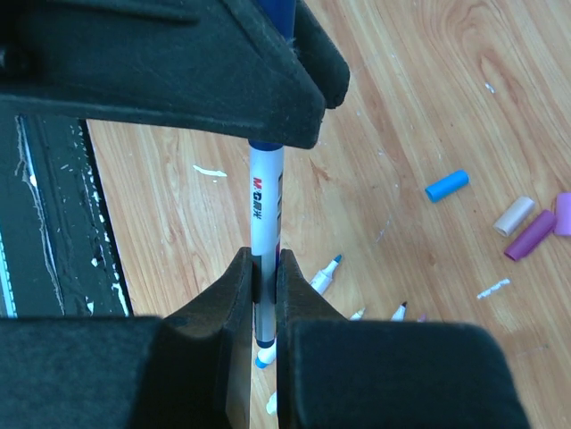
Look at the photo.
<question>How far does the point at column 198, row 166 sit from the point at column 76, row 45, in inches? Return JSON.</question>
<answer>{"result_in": 9.5}</answer>
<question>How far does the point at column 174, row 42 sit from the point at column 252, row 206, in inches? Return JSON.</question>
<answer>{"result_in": 2.1}</answer>
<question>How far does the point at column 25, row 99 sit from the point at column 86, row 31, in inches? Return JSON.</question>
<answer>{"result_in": 0.8}</answer>
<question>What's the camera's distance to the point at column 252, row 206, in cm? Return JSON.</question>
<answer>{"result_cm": 11.4}</answer>
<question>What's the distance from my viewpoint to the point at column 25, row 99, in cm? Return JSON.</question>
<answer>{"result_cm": 7.8}</answer>
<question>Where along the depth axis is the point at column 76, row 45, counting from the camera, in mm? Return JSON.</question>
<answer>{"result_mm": 79}</answer>
